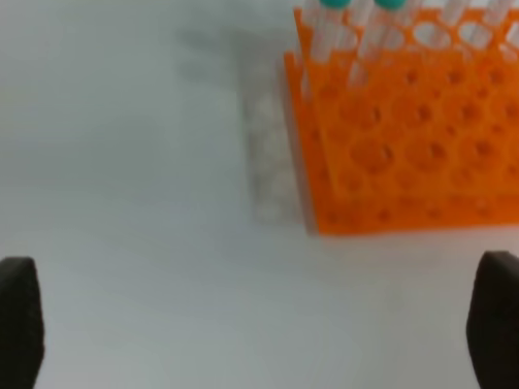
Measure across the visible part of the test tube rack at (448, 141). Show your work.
Real span ≈ 13.6 cm
Edge pixels: (423, 46), (423, 229)
Span in pixels = 229 - 46 = 183 px
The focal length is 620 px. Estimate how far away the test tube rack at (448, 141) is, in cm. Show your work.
Distance = focal length · real span / span in pixels = 620 · 13.6 / 183 = 46.1 cm
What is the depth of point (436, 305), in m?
0.41
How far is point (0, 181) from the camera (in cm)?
41.8
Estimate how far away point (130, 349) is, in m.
0.36
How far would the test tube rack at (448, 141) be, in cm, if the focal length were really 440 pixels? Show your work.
Distance = focal length · real span / span in pixels = 440 · 13.6 / 183 = 32.7 cm
